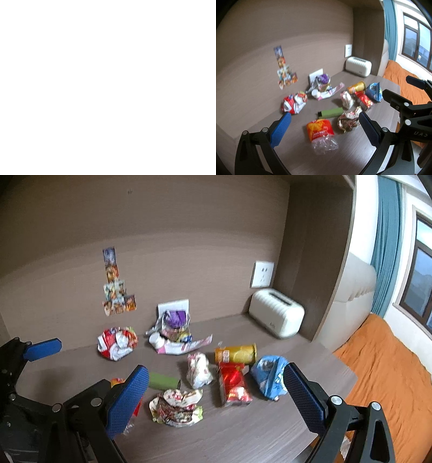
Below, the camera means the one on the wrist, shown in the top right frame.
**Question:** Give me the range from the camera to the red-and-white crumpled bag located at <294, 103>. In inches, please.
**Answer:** ~11.0 inches

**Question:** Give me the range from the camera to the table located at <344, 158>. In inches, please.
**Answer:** ~7.4 inches

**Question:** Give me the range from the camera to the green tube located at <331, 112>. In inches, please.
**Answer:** ~10.8 inches

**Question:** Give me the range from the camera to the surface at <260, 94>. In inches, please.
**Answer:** ~8.5 inches

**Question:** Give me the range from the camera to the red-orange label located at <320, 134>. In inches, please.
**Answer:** ~7.7 inches

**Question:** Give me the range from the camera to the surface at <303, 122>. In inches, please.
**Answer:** ~11.1 inches

